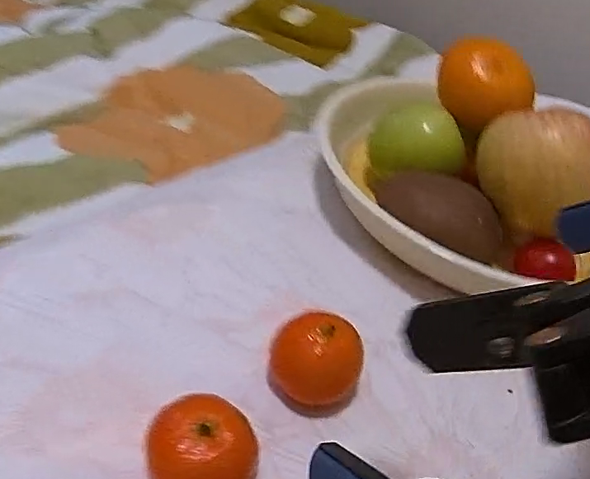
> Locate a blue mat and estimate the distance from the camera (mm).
Not in this picture
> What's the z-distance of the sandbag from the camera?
Sandbag not visible
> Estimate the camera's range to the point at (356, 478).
Approximately 118 mm
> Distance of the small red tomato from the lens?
Approximately 285 mm
